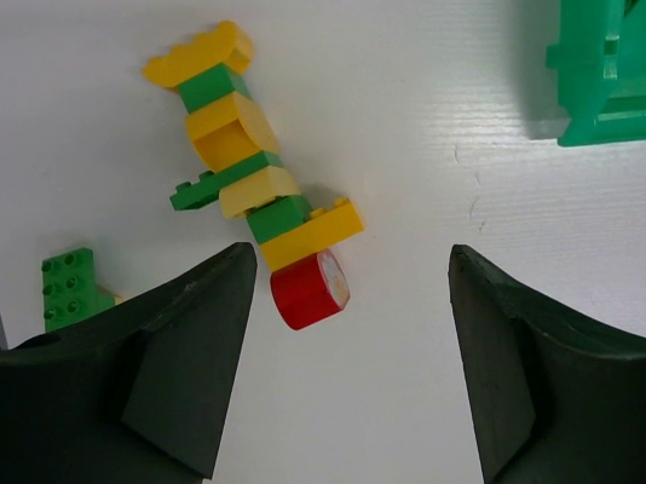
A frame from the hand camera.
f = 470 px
Which direction, right or left as seen by the camera, moves the red round brick @ (x=310, y=289) horizontally farther from the green brick @ (x=191, y=196)?
a) right b) left
a
If the hand sits mid-frame, which side of it, right or left, has less room to spare because of the green brick @ (x=191, y=196)?
a) right b) left
b
A curtain is lowered over the photo from its top edge. Which of the red round brick @ (x=310, y=289) or the green lego @ (x=218, y=81) gets covered first?
a) the red round brick b) the green lego
b
